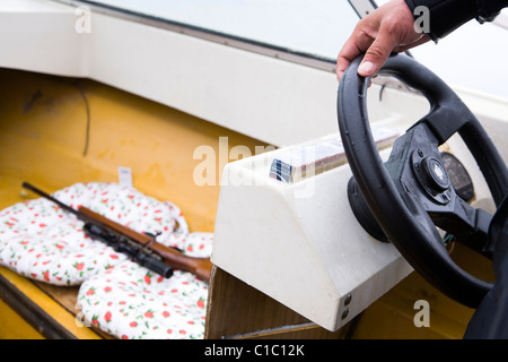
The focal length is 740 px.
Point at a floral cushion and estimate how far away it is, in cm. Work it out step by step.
Position in the image: (148, 299)
Edge pixels: (79, 315), (207, 286)
Span in pixels = sqrt((207 - 79)^2 + (315 - 286)^2) = 131 px
Real span ≈ 36.9 cm
Depth = focal length * real span / span in pixels = 740 * 36.9 / 131 = 208.4 cm
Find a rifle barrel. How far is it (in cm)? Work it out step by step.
Position in the image: (51, 198)
Edge pixels: (23, 182), (81, 216)
Span in pixels = sqrt((81 - 23)^2 + (216 - 182)^2) = 67 px
Real span ≈ 24.7 cm
Depth = focal length * real span / span in pixels = 740 * 24.7 / 67 = 272.8 cm
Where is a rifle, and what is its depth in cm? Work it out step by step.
Position in the image: (133, 243)
Edge pixels: (23, 184), (208, 277)
Span in pixels = sqrt((208 - 23)^2 + (277 - 184)^2) = 207 px
Real span ≈ 65.1 cm
Depth = focal length * real span / span in pixels = 740 * 65.1 / 207 = 232.7 cm
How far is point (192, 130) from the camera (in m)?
2.721
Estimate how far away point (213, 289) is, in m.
1.584
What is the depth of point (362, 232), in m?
1.525
